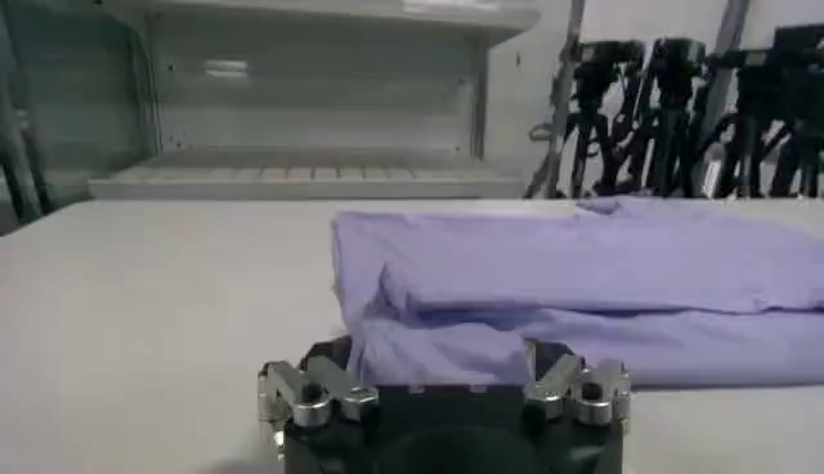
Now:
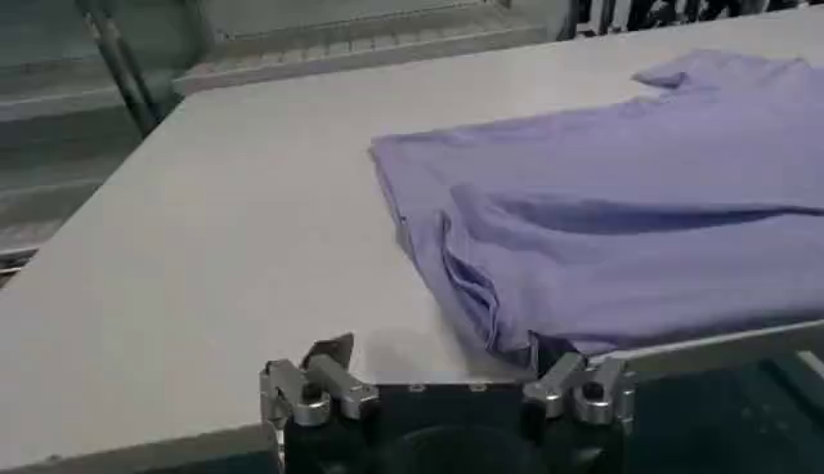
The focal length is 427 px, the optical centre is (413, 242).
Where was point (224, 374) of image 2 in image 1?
out of view
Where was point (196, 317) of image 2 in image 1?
out of view
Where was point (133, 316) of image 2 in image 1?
out of view
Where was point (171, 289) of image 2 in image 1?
out of view
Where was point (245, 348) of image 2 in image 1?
out of view
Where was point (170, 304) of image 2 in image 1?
out of view
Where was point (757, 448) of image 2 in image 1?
out of view
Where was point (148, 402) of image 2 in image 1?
out of view
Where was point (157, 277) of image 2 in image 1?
out of view
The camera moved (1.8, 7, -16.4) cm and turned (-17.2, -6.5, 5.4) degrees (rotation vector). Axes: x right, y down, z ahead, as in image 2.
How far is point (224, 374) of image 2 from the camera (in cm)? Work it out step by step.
In image 1: out of view, so can't triangulate
Estimated depth ≈ 22.9 cm
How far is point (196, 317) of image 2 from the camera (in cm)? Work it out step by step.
In image 1: out of view, so can't triangulate
Estimated depth ≈ 26.2 cm
